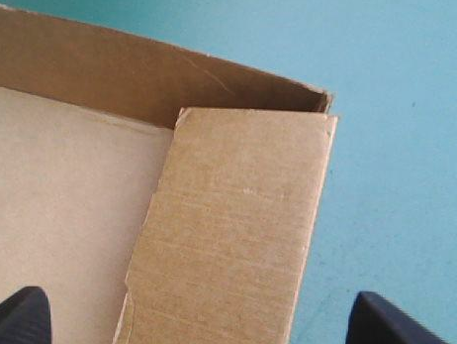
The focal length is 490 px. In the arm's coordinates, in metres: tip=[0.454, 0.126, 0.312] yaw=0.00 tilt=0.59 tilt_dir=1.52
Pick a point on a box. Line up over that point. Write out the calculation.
Box: pixel (34, 121)
Going straight down, the gripper lands at: (187, 317)
Error right in the image ≈ -0.114 m
Error up in the image ≈ 0.138 m
Image right, in the arm's axes = (cos(yaw), sin(yaw)) = (cos(0.00), sin(0.00)) = (1.000, 0.000)
Image up, in the arm's axes = (-sin(yaw), cos(yaw)) = (0.000, 1.000)
Move = error right · image right + error up · image up = -0.114 · (1.000, 0.000) + 0.138 · (0.000, 1.000) = (-0.114, 0.138) m
New position = tip + move = (0.454, 0.126) + (-0.114, 0.138) = (0.340, 0.264) m
Distance to move = √((-0.114)² + 0.138²) = 0.179 m
Lined up already (within 0.02 m)? 0.179 ≥ 0.02, so no
